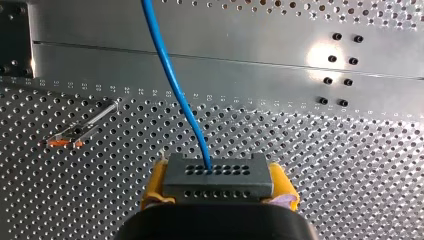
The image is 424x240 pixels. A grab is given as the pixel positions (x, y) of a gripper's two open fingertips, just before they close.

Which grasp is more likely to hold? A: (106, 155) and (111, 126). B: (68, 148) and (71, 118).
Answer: B

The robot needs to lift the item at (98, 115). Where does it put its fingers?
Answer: [[39, 129], [111, 138]]

